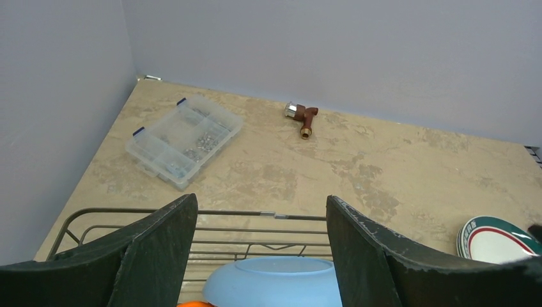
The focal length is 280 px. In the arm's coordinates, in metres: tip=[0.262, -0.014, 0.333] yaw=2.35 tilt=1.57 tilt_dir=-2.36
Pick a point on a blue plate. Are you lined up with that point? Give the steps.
Blue plate: pixel (275, 281)
Spot straight below the gripper: (235, 289)
Error right in the image ≈ 0.037 m
Error up in the image ≈ 0.006 m
Image right, in the arm's axes = (cos(yaw), sin(yaw)) = (cos(2.35), sin(2.35)) = (-0.703, 0.711)
Image up, in the arm's axes = (-sin(yaw), cos(yaw)) = (-0.711, -0.703)
Move = error right × image right + error up × image up = 0.037 × (-0.703, 0.711) + 0.006 × (-0.711, -0.703) = (-0.030, 0.022) m
New position = tip + move = (0.262, -0.014) + (-0.030, 0.022) = (0.232, 0.008) m
Length of the move = √((-0.030)² + 0.022²) = 0.037 m
Lined up (within 0.02 m)? 0.037 ≥ 0.02, so no
